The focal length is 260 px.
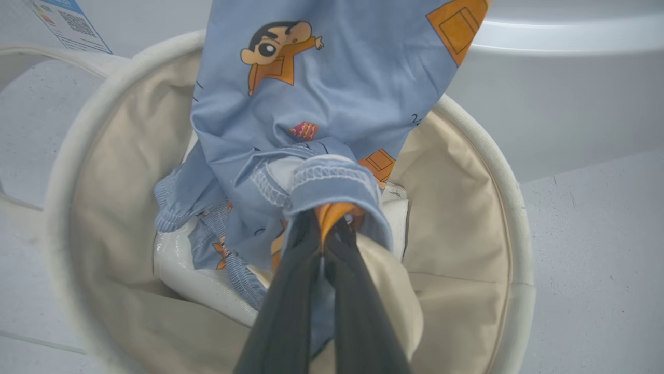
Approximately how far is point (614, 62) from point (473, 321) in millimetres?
193

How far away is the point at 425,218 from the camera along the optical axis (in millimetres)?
243

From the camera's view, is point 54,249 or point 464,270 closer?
point 54,249

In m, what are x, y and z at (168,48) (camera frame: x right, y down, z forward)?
(-0.109, -0.089, 0.166)

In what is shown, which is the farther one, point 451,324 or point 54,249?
point 451,324

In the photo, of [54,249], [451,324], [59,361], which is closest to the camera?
[54,249]

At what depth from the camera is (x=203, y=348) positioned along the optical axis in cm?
16.8

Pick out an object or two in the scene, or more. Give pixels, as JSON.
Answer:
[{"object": "round cream canvas basket", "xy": [497, 171]}, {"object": "glossy white folded sheet", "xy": [176, 259]}]

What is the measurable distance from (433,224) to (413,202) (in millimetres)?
33

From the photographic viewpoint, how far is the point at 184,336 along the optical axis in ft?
0.547

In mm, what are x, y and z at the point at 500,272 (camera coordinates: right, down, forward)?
(121, 65, 180)

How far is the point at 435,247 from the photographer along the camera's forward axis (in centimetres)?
22.9

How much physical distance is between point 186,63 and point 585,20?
25.4 centimetres

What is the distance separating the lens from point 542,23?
15.3 centimetres

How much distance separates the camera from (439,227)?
228 mm

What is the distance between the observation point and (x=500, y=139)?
0.846 feet

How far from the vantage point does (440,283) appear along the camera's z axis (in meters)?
0.214

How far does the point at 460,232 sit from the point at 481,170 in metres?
0.055
